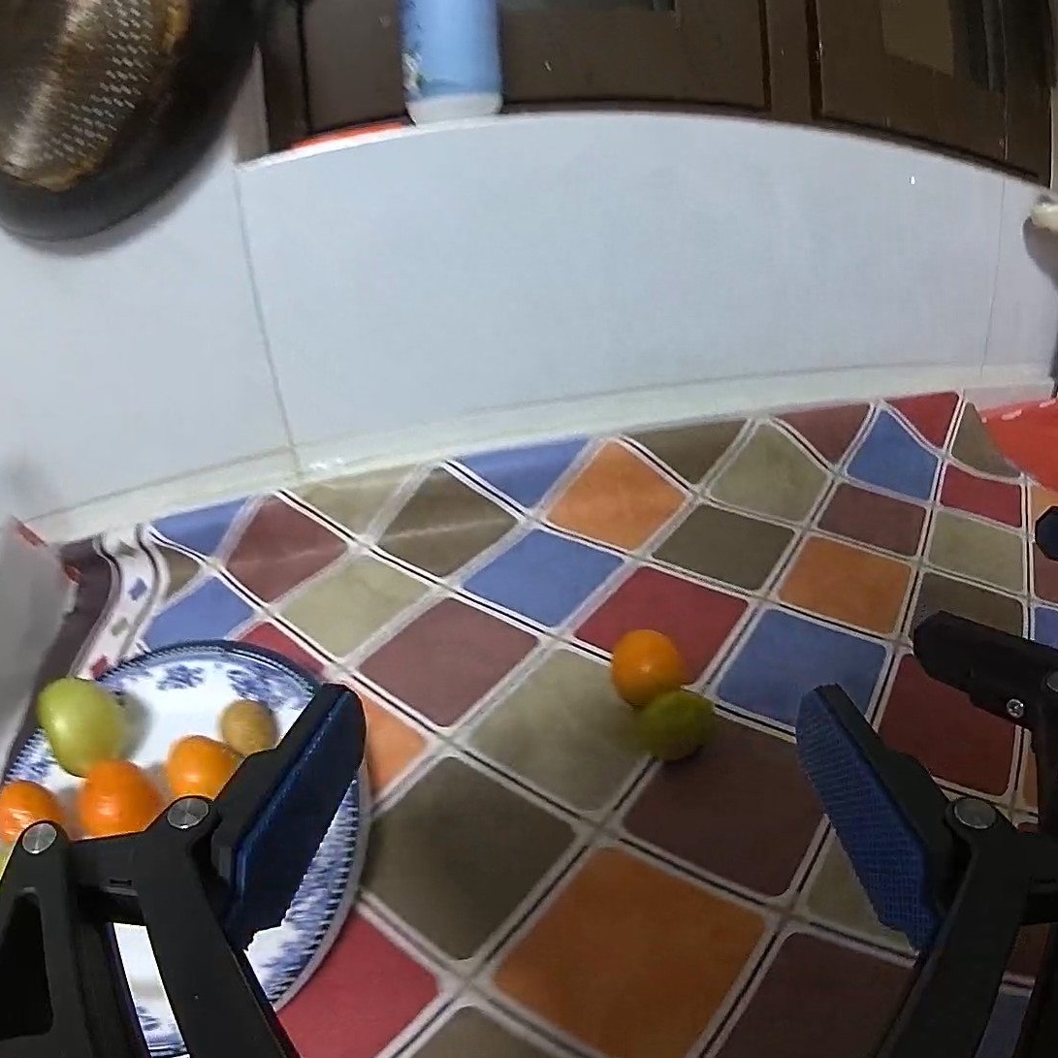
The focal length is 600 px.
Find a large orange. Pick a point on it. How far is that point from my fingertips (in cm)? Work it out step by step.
Where the fingertips would meet: at (578, 683), depth ≈ 13.1 cm
Large orange: at (648, 667), depth ≈ 24.0 cm
Ahead = object depth − fingertip depth = 24.0 − 13.1 = 10.9 cm
Right of the fingertips ≈ 2.8 cm
Down from the fingertips ≈ 2.2 cm
Total distance = √(ahead² + right² + down²) = √(10.9² + 2.8² + 2.2²) = 11.5 cm
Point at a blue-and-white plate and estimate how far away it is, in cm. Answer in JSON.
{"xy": [175, 689], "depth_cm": 25.1}
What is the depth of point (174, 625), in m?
0.305
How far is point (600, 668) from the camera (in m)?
0.272
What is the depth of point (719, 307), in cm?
37.9
